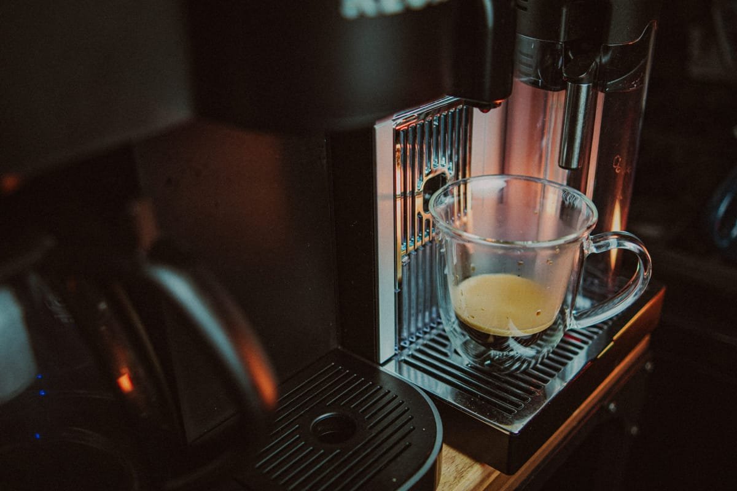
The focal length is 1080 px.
Q1. Tell me if the coffee spout at [578, 116] would slide into a 3 cm opening without touching the sides.
A1. yes

Q2. Need the chrome front panel at [408, 215]'s length. In centimeters, please.
A2. around 13.6 cm

Q3. the double-walled glass cup at [520, 266], width
In centimeters, please.
A3. 11.0 cm

Q4. What's the overall length of the coffee spout at [578, 116]? In centimeters, please.
A4. Around 6.6 cm long.

